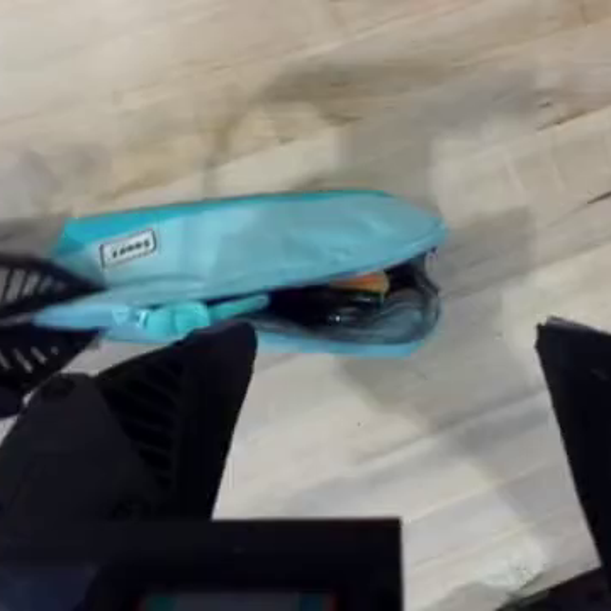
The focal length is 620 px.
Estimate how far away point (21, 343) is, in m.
0.305
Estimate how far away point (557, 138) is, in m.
0.430
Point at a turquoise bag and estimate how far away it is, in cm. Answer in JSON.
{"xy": [192, 263], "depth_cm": 33.6}
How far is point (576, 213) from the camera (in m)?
0.440
